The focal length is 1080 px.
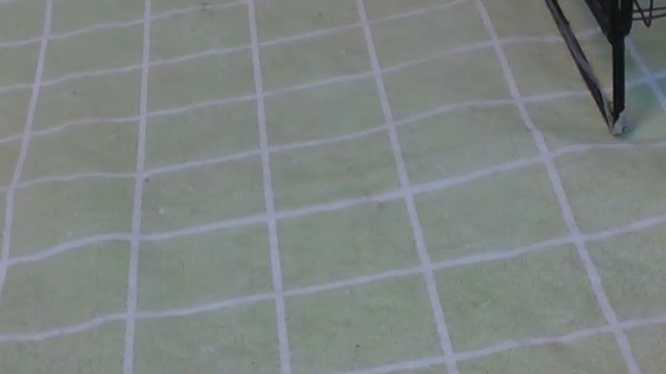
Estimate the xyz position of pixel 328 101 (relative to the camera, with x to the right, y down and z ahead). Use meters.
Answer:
(-0.002, -0.034, 0.432)

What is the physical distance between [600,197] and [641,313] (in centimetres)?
5.6

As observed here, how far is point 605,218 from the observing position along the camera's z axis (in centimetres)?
35.6

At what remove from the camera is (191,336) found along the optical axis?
33.6cm

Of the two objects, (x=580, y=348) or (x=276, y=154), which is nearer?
(x=580, y=348)

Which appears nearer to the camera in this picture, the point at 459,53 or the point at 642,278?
the point at 642,278

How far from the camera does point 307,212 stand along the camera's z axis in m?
0.378

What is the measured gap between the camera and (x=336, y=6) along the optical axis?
0.490 m

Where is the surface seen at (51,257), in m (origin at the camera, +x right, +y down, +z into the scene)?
(-0.098, 0.024, 0.376)

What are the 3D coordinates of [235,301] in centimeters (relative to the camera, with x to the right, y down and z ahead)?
(-3.1, 3.7, 34.7)

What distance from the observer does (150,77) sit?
0.464m

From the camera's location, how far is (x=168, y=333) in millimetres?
338

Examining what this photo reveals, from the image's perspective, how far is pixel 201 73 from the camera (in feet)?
1.512

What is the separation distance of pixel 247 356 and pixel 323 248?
0.052m

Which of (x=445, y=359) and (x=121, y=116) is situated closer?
(x=445, y=359)

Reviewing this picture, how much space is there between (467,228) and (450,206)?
0.043 ft

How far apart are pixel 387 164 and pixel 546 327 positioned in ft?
0.325

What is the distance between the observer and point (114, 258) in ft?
1.219

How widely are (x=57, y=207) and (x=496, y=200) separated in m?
0.160

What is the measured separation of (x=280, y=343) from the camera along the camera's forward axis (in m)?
0.329

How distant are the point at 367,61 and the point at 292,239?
11.1cm
